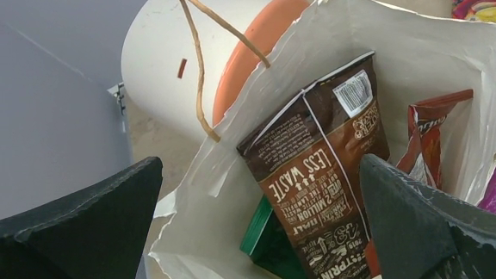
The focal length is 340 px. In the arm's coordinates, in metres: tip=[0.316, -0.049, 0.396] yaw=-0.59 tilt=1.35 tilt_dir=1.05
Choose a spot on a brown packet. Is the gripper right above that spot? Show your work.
Brown packet: pixel (303, 154)
Going straight down, the gripper lands at: (334, 237)
Offset right in the image ≈ -0.012 m
Offset up in the image ≈ 0.063 m
Image right, in the arm's axes = (cos(yaw), sin(yaw)) = (cos(-0.59), sin(-0.59)) = (0.831, -0.556)
Image up, in the arm's axes = (-sin(yaw), cos(yaw)) = (0.556, 0.831)
Move = offset right × image right + offset up × image up = -0.012 × (0.831, -0.556) + 0.063 × (0.556, 0.831) = (0.025, 0.059) m
Goal = tip + move = (0.316, -0.049) + (0.025, 0.059) = (0.341, 0.010) m
Distance to move = √(0.025² + 0.059²) = 0.064 m
Lined up (within 0.02 m)? 0.064 ≥ 0.02, so no
